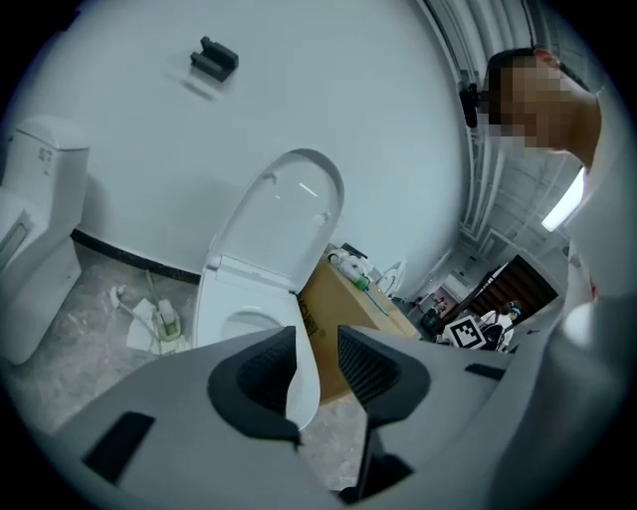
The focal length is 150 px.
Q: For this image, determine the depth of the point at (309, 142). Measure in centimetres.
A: 62.2 cm, roughly.
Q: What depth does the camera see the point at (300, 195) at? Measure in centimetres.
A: Around 52.1 cm.
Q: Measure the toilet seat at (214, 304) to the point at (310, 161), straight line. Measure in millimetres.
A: That's roughly 549 mm.
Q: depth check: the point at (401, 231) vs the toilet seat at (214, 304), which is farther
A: The point at (401, 231) is farther.
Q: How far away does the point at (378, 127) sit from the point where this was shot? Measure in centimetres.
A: About 69.2 cm from the camera.
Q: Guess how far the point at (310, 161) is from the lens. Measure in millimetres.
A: 483 mm from the camera.
